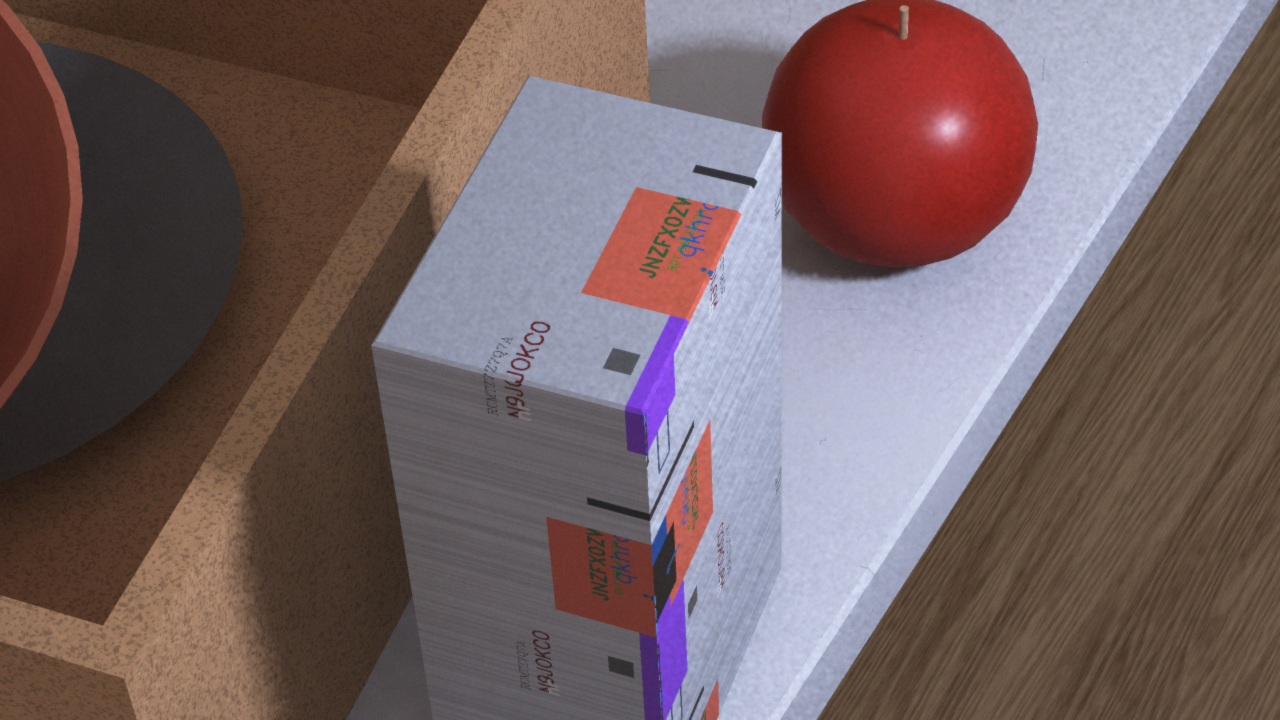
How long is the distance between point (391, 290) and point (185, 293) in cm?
14.1

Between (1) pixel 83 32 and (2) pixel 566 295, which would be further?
(1) pixel 83 32

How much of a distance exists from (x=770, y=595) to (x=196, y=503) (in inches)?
7.28

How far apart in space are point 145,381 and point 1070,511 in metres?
1.261

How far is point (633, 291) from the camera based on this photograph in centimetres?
58.8

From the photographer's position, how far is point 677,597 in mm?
632

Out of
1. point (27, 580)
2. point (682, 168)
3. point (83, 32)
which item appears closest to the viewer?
point (682, 168)

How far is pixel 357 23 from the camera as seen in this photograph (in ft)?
2.759

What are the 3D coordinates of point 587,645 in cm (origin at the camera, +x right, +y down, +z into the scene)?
(-1.2, 6.5, 63.5)

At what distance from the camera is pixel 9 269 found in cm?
73.3

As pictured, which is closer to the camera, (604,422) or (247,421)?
(604,422)

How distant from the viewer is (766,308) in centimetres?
64.7

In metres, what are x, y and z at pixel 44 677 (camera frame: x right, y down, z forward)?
(-0.126, 0.067, 0.587)

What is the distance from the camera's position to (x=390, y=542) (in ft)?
2.330

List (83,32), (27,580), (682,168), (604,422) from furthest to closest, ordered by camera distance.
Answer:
(83,32) > (27,580) > (682,168) > (604,422)

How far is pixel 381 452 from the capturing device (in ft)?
2.256

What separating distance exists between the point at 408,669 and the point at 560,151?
0.169 meters

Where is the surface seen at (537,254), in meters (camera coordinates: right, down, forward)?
(-0.022, -0.023, 0.596)

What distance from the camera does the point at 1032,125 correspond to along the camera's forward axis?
781 millimetres

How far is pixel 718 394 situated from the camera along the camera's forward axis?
623mm

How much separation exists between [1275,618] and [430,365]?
1391mm

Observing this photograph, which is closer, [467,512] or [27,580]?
[467,512]

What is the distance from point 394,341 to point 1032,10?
1.197 feet
